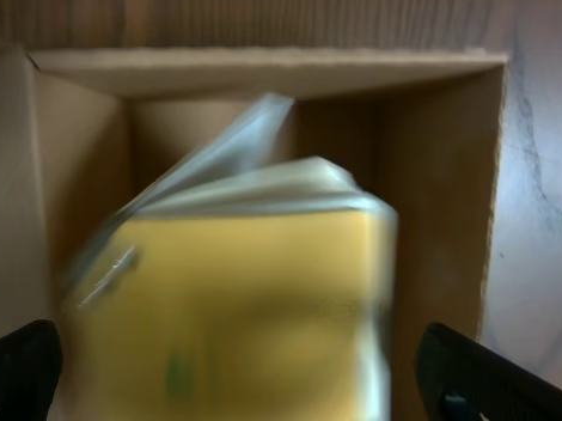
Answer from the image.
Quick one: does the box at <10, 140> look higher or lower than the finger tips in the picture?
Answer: higher
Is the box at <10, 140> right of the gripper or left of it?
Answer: left
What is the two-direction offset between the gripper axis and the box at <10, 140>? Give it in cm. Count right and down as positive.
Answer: (-6.4, -4.0)
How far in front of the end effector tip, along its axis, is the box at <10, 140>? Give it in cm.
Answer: 3.7
